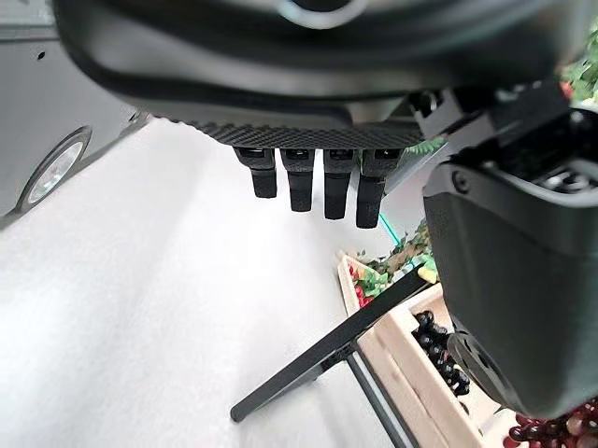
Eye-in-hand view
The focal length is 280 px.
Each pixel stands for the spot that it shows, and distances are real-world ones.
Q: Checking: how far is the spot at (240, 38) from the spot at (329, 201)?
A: 15.0 cm
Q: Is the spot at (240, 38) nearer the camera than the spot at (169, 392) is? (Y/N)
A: Y
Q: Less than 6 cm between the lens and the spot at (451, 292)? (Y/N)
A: N
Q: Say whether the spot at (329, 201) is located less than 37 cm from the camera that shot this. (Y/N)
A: Y
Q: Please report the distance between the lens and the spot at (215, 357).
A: 63.2 cm
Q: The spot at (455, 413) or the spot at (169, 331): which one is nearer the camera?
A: the spot at (455, 413)
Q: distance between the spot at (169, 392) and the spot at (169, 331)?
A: 12.2 cm
